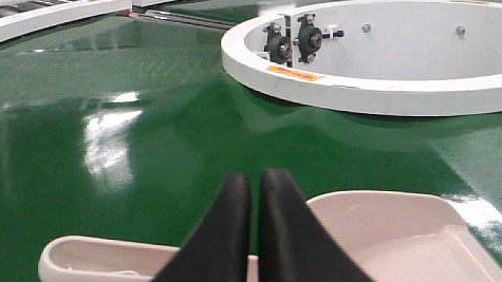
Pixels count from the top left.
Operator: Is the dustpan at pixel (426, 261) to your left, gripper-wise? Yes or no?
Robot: no
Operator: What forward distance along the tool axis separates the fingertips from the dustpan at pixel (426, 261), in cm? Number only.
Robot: 19.3
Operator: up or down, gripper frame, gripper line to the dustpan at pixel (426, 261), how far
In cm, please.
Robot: 18.8 down
